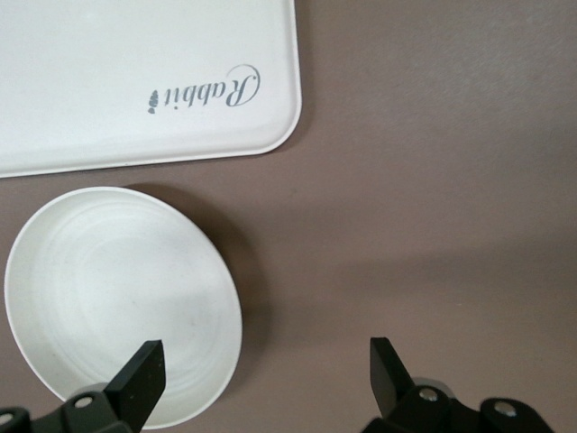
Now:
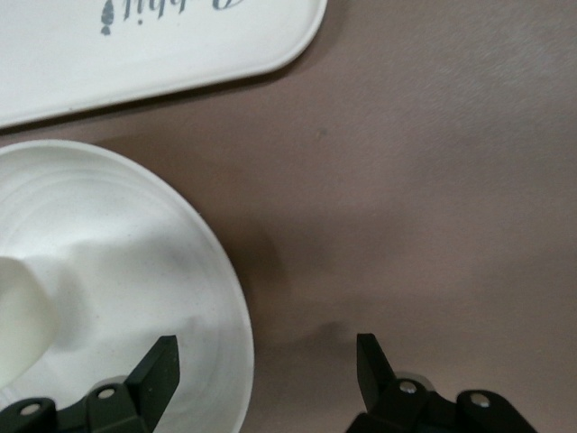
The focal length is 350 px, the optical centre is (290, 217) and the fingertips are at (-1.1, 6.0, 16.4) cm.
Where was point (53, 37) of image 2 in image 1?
[114, 111]
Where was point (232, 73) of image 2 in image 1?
[237, 151]
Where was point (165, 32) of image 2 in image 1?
[192, 117]
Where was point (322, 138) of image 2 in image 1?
[295, 194]
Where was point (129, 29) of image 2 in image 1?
[168, 111]
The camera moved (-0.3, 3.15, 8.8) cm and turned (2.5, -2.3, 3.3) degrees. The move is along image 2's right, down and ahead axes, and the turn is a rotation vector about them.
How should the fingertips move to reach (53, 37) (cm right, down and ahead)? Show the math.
In image 1: (114, 111)
Lens distortion: small
With the camera's turn undone = (114, 111) rotated by (-2.5, 2.3, -3.3) degrees = (128, 139)
Shift in y = 139 - 37 = 102 px
Pixels from centre = 139 - 217 = -78 px
Depth = (focal length · move down - pixels from centre · move ahead) / shift = (350 · 3.15 - (-78) · 8.8) / 102 = (1102.5 - (-686.4)) / 102 = 1788.9 / 102 = 17.5 cm
Right of the camera ≈ -12.0 cm
Down from the camera ≈ -9.1 cm
From the fingertips = (right, down, depth) - fingertips = (-12.0, -9.1, 17.5) - (-1.1, 6.0, 16.4) = (-10.9, -15.1, 1.1) cm
If I closed now, would that point be between the fingertips? no
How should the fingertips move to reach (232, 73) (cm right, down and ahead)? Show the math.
In image 1: (237, 151)
Lens distortion: small
With the camera's turn undone = (237, 151) rotated by (-2.5, 2.3, -3.3) degrees = (248, 170)
Shift in y = 170 - 73 = 97 px
Pixels from centre = 170 - 217 = -47 px
Depth = (focal length · move down - pixels from centre · move ahead) / shift = (350 · 3.15 - (-47) · 8.8) / 97 = (1102.5 - (-413.6)) / 97 = 1516.1 / 97 = 15.6 cm
Right of the camera = (x - centre x) · depth / focal length = (232 - 290) · 15.6 / 350 = -2.6 cm
Down from the camera = (y - centre y) · depth / focal length = (73 - 217) · 15.6 / 350 = -6.4 cm
From the fingertips = (right, down, depth) - fingertips = (-2.6, -6.4, 15.6) - (-1.1, 6.0, 16.4) = (-1.5, -12.4, -0.8) cm
If I closed now, would that point be between the fingertips? no
